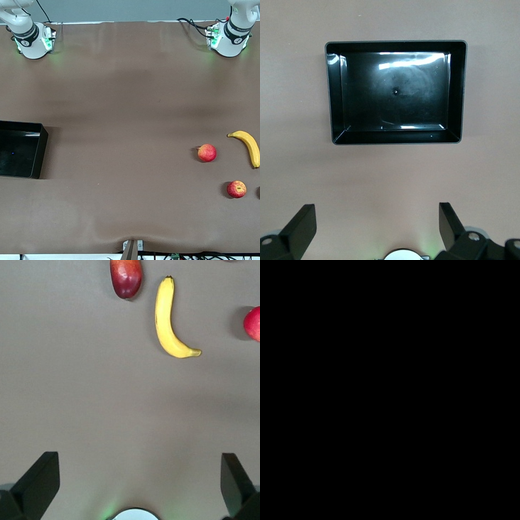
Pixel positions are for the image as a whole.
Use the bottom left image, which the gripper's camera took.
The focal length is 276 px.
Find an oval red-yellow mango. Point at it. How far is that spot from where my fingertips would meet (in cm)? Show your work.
Where the fingertips would meet: pixel (139, 467), depth ≈ 16.4 cm
Oval red-yellow mango: pixel (126, 268), depth ≈ 57.6 cm
Forward = object depth - fingertip depth = 57.6 - 16.4 = 41.2 cm
Right of the fingertips ≈ -5.5 cm
Down from the fingertips ≈ -26.1 cm
Total distance = √(forward² + right² + down²) = √(41.2² + (-5.5)² + (-26.1)²) = 49.1 cm
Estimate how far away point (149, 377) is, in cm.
67.6
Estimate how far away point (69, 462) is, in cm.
72.8
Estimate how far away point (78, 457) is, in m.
0.72
